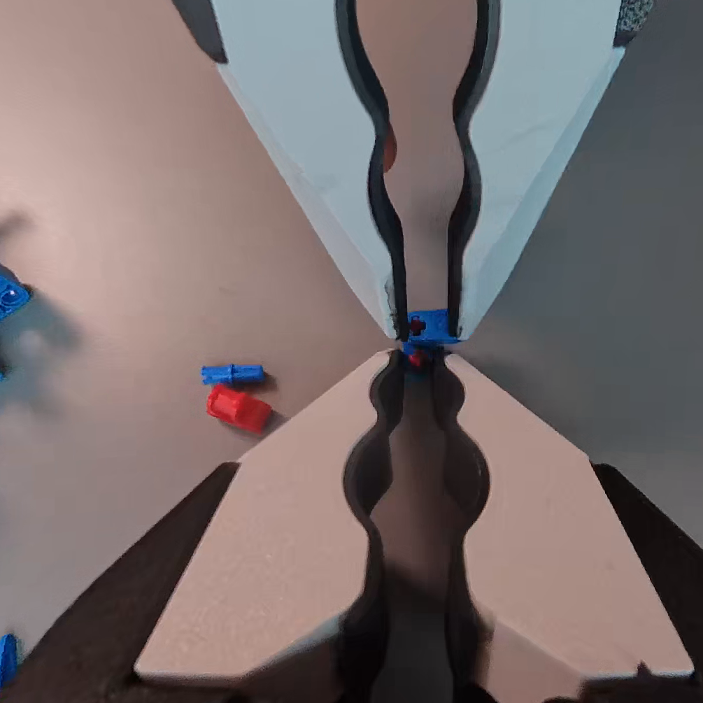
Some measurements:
The spot at pixel (452, 77) — depth, in cm? A rough figure will do. 18 cm
how far away is the spot at pixel (452, 77) from the spot at pixel (678, 425)
(in cm) A rough figure will do. 13 cm
Which of these two is further from the camera: the spot at pixel (22, 512), the spot at pixel (413, 114)? The spot at pixel (413, 114)
Please report the distance between the lens and the spot at pixel (310, 450). (in cm) A rough figure will do. 10 cm
If you measured straight from the spot at pixel (413, 114) to the spot at pixel (22, 512) with a ruler, what would you get, in cm? A rough figure will do. 16 cm
Can you tell how far the spot at pixel (100, 133) is from the camera, in cm? A rough figure will do. 19 cm
For the log: distance between the spot at pixel (310, 450) and the spot at pixel (100, 133), in cm? A rough figure will do. 14 cm
For this image, determine the depth of the spot at pixel (678, 425). (in cm) A rough figure will do. 14 cm
